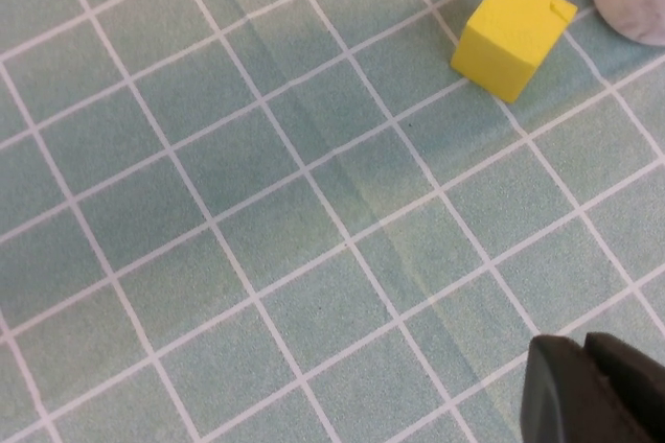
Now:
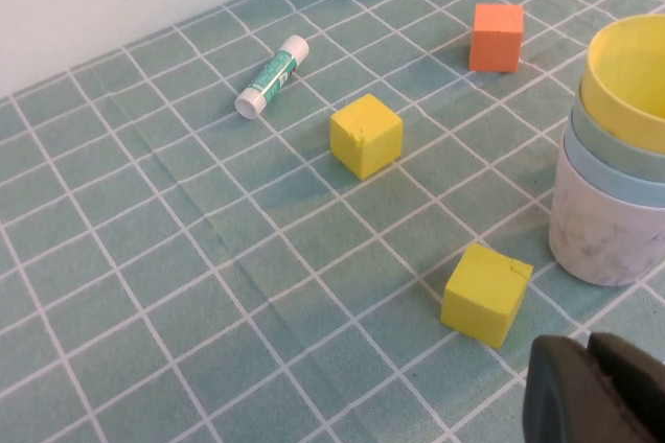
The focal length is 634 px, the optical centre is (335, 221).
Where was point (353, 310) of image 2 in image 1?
[348, 41]
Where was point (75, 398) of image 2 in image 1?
[14, 109]
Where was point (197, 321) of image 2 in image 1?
[157, 32]
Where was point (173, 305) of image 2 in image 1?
[128, 9]
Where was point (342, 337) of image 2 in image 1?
[331, 73]
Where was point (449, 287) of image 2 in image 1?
[471, 24]
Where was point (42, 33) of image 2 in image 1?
out of view
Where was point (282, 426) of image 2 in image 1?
[256, 166]
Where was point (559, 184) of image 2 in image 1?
out of view
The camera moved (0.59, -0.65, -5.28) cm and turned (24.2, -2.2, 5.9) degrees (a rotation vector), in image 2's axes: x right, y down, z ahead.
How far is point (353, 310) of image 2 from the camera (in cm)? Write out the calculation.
Match in image 1: (348, 41)
Lens distortion: small
Without the rotation = (348, 41) rotated by (-24.2, 2.2, -5.9) degrees = (368, 312)
Disparity in x = 368 - 353 = 15 px
Pixels from centre = 368 - 335 = 33 px
Depth = (focal length * move right - pixels from centre * move ahead) / disparity = (634 * 0.59 - 33 * (-5.28)) / 15 = (374.06 - (-174.24)) / 15 = 548.3 / 15 = 36.6 cm
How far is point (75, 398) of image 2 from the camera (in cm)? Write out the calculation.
Match in image 1: (14, 109)
Lens distortion: small
Without the rotation = (14, 109) rotated by (-24.2, 2.2, -5.9) degrees = (40, 414)
Disparity in x = 40 - 75 = -35 px
Pixels from centre = 40 - 335 = -295 px
Depth = (focal length * move right - pixels from centre * move ahead) / disparity = (634 * 0.59 - (-295) * (-5.28)) / (-35) = (374.06 - 1557.6) / (-35) = -1183.54 / (-35) = 33.8 cm
